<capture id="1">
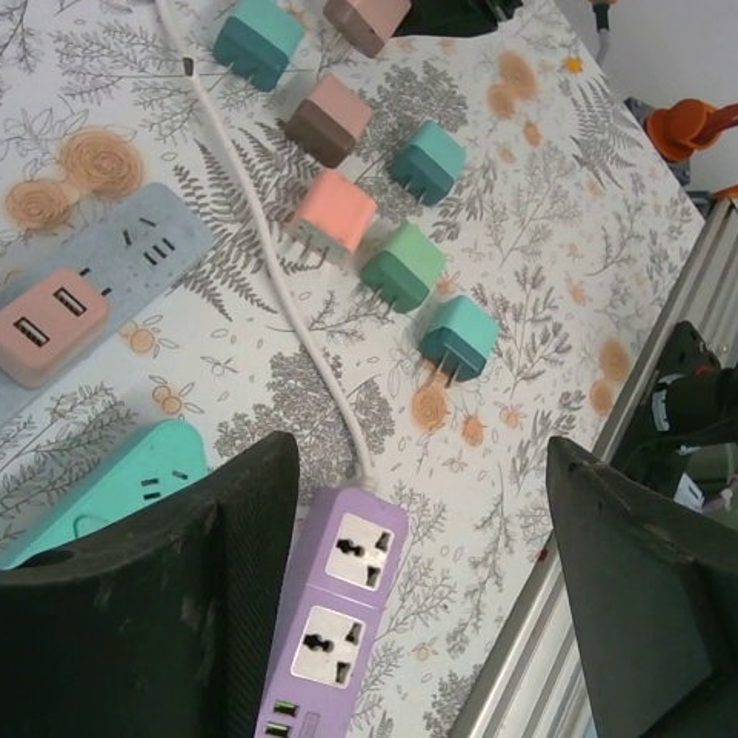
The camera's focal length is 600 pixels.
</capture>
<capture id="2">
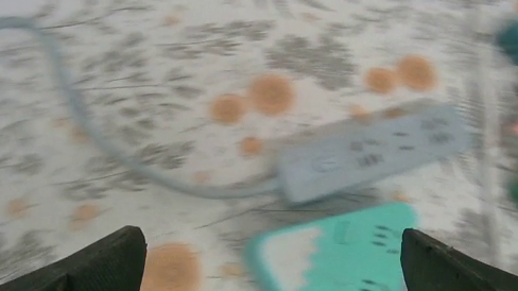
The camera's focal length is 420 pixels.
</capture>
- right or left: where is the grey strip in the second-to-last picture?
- left
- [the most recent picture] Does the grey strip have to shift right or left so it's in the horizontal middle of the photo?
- left
